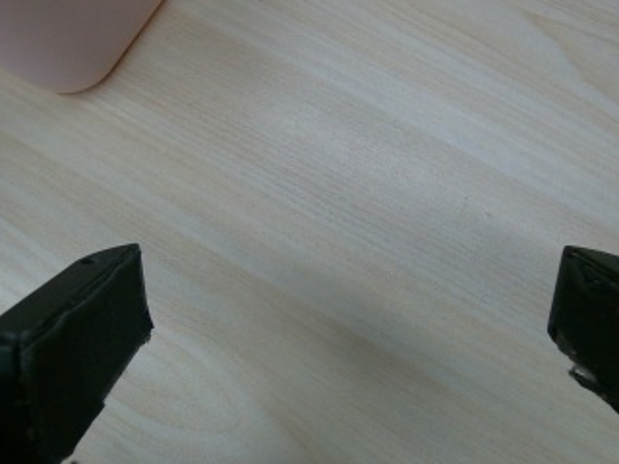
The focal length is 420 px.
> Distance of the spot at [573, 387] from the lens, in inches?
around 5.7 in
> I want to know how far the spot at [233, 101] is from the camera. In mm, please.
around 168 mm
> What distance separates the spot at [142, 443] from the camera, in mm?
around 143 mm
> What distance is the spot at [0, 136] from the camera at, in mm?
around 167 mm
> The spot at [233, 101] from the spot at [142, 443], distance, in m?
around 0.130 m
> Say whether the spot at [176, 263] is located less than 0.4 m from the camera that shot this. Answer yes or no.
yes
